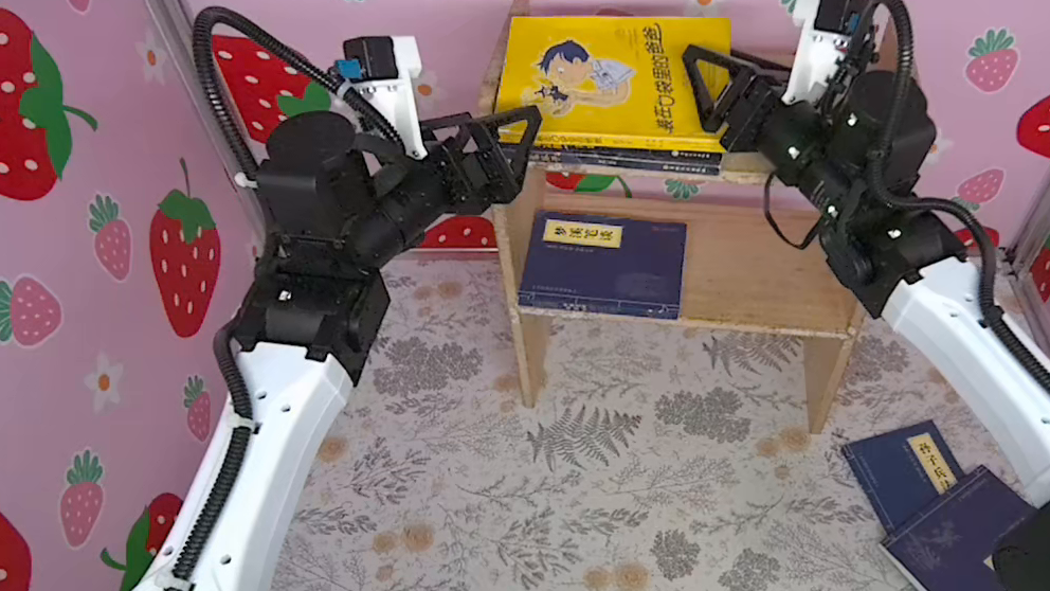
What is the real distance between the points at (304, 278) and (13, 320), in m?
0.389
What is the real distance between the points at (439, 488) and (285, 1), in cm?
63.3
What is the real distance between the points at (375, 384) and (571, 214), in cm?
39.0
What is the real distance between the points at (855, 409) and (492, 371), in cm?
50.8
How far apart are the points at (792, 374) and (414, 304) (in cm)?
57.5
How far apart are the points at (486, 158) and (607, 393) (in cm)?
54.1
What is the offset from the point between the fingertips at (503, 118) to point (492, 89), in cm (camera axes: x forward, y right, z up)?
3.6, -1.5, 3.6
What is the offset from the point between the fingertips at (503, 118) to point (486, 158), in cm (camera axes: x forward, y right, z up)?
-8.5, -0.1, -5.4
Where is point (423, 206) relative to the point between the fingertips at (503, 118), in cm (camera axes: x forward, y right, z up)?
-7.9, -5.0, -8.9
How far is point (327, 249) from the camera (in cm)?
52.6
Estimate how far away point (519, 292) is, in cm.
88.1
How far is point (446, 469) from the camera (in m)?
1.001
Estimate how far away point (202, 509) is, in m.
0.442
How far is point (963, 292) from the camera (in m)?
0.563
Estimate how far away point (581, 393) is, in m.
1.075
